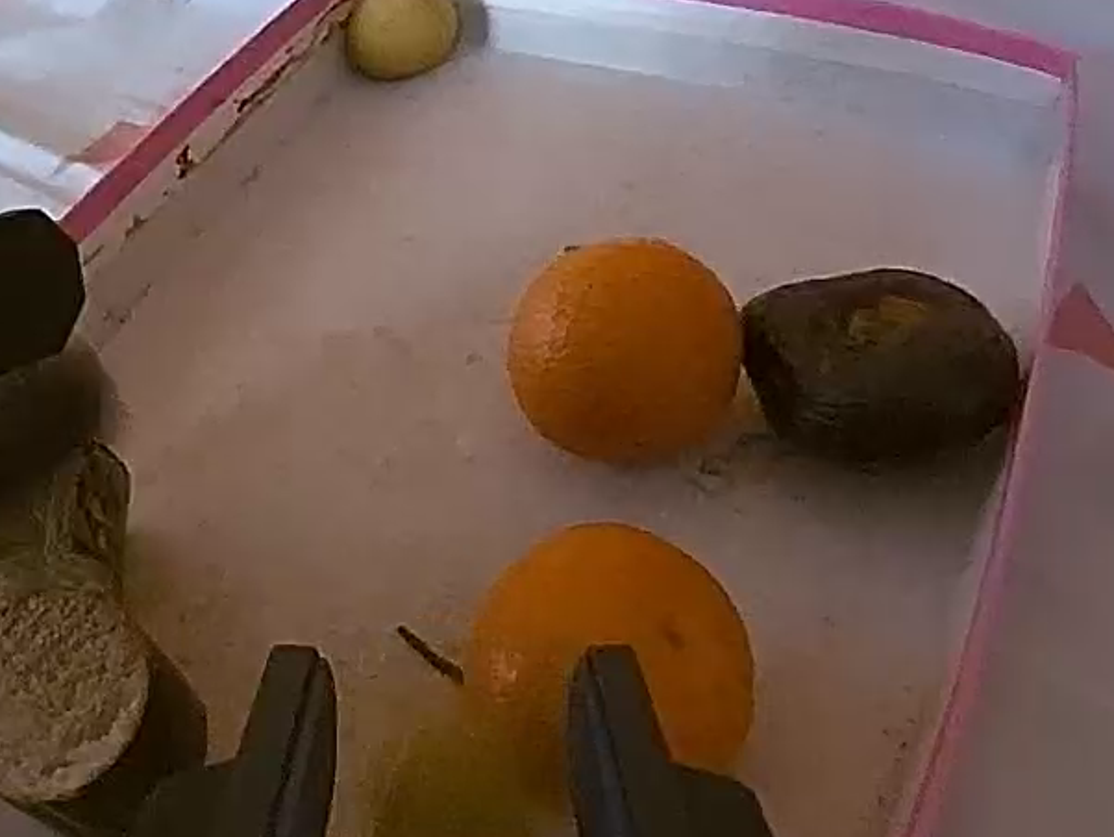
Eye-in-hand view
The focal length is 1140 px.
**To widen the gap between the orange-green fruit near [622, 347] and the small tan-yellow fruit near [406, 30] by nudging only the small tan-yellow fruit near [406, 30], which side of the small tan-yellow fruit near [406, 30] do you touch, right or left, in the camera's view?
a. left
b. right**
b. right

**Reading the image line by line, starting at the top like a page of text, which of the orange-green fruit near [622, 347] or the small tan-yellow fruit near [406, 30] comes later?
a. the small tan-yellow fruit
b. the orange-green fruit**
b. the orange-green fruit

**In a mirror-image copy of this picture, where would the orange-green fruit near [622, 347] be relative to the small tan-yellow fruit near [406, 30]: left or right?
a. left
b. right**
a. left

**Does the orange-green fruit near [622, 347] fail to be farther from the camera than the small tan-yellow fruit near [406, 30]?
a. no
b. yes**
b. yes

